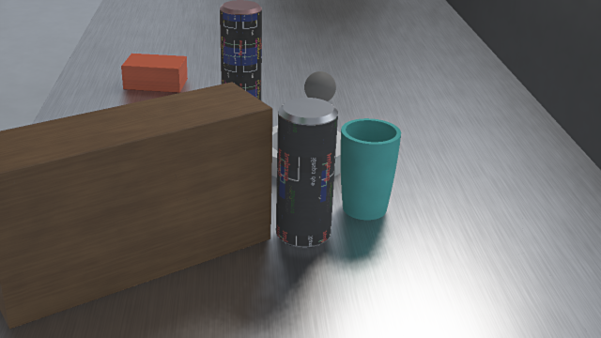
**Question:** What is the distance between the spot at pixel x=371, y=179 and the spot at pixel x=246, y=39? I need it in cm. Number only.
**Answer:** 30.2

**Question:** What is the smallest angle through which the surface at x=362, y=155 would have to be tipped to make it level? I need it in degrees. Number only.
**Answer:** 88

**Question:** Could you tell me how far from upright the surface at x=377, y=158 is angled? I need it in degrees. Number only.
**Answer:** 2

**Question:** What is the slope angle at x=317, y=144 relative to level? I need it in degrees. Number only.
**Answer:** 90

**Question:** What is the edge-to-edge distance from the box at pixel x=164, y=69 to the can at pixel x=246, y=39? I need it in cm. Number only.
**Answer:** 6.6

